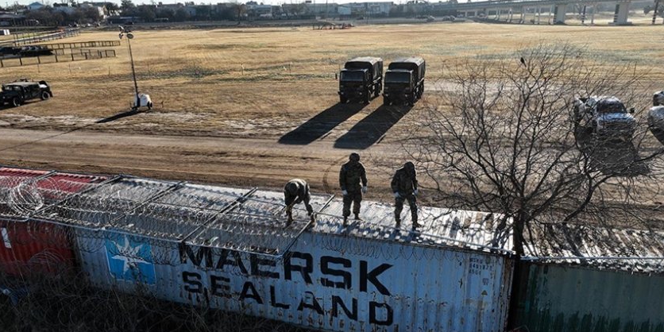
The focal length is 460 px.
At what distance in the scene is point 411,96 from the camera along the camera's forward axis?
28151 millimetres

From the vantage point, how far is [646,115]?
58.4 feet

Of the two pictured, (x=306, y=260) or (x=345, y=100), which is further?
(x=345, y=100)

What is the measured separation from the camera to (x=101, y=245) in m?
9.97

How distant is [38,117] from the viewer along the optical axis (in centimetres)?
2815

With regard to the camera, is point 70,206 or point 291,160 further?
point 291,160

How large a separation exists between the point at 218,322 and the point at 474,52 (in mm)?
50540

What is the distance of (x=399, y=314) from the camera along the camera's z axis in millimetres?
8661

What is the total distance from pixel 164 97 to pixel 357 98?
47.2ft

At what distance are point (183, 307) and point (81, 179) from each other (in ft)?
16.0

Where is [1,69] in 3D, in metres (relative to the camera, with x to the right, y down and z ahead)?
(-36.18, -10.56, 49.77)

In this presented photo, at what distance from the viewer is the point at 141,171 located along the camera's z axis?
1882cm

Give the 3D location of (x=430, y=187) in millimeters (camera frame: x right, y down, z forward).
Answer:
(3514, 747, 16274)

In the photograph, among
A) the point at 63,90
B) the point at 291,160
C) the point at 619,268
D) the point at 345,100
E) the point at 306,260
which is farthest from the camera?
the point at 63,90

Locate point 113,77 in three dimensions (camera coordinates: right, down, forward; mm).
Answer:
(-20386, -8253, 42467)

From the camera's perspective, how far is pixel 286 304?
30.4 feet

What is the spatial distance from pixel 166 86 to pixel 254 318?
3200 cm

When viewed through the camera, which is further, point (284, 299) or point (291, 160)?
point (291, 160)

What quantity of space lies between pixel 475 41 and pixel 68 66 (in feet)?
181

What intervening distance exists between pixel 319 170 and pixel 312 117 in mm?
8818

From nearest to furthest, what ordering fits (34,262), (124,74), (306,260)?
(306,260) → (34,262) → (124,74)

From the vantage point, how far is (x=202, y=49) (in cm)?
6565

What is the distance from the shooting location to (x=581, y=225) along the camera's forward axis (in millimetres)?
9072
